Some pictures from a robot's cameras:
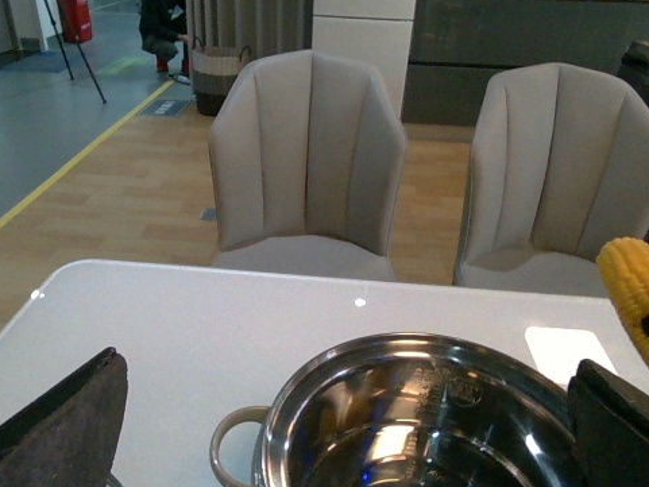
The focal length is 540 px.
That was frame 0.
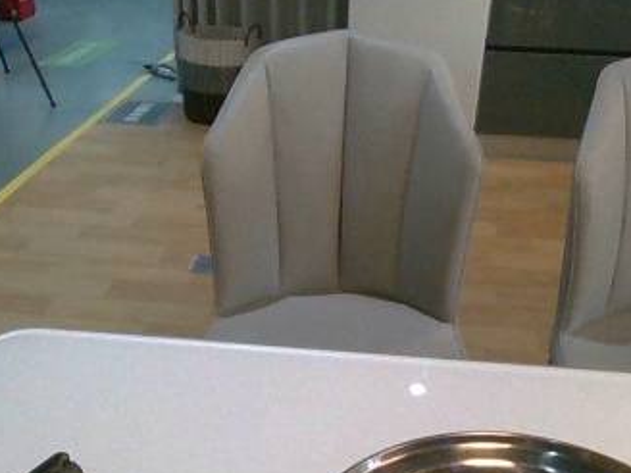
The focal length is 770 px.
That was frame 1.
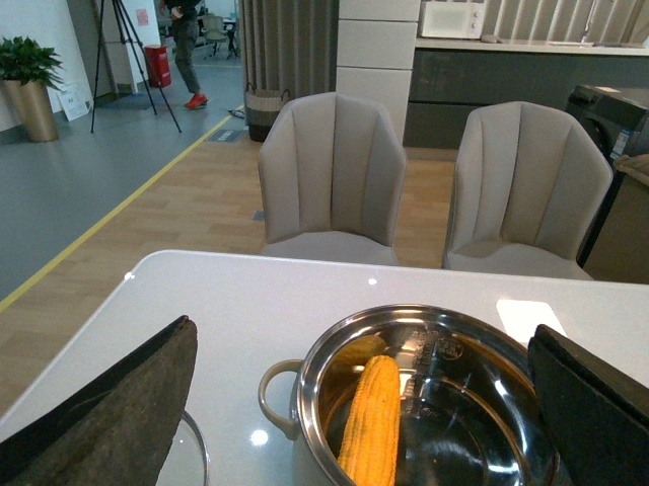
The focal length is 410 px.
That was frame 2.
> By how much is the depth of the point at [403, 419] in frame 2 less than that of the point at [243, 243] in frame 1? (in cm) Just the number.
96.7
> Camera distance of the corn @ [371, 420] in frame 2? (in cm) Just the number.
35.7
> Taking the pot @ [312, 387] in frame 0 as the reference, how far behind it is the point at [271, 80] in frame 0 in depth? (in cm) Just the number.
95.1
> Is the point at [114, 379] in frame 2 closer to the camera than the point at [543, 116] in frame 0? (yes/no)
Yes
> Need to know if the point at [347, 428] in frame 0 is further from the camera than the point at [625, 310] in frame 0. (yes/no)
Yes
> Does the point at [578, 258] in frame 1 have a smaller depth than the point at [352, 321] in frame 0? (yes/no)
No
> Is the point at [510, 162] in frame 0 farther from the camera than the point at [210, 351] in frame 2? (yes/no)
Yes
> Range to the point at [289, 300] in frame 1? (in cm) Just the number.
147.5
